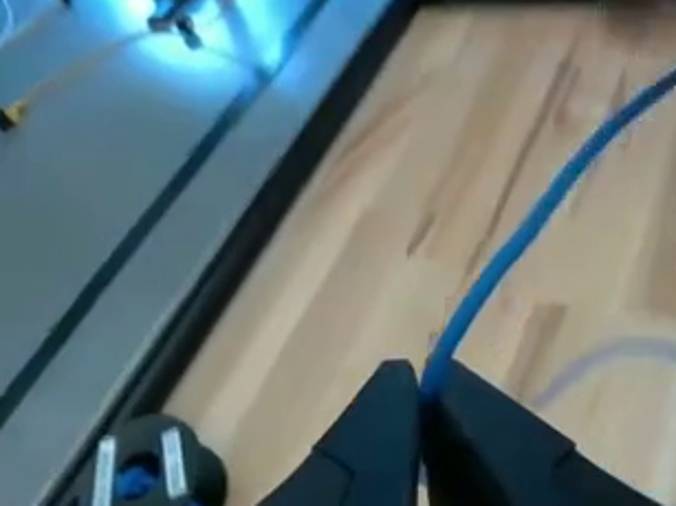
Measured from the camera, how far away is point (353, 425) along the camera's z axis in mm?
80

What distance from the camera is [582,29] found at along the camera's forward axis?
52.9 centimetres

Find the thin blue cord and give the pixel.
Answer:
(549,199)

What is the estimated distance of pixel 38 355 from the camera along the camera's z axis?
5.592 feet

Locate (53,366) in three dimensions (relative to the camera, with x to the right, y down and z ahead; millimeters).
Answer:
(-668, 267, 1668)

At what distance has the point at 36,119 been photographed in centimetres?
252.2

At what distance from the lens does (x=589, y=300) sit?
37.6 cm

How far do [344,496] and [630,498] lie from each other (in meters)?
0.026

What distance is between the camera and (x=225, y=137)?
2.060m

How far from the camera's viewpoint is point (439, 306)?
1.325 ft

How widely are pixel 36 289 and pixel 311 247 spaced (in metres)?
1.618

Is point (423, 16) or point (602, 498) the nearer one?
point (602, 498)

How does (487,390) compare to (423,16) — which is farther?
(423,16)

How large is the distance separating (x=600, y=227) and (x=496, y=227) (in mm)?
59

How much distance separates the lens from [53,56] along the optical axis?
282.7cm

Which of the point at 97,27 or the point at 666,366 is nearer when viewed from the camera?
the point at 666,366

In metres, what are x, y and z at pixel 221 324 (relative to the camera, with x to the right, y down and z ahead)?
(-0.073, 0.045, 0.448)
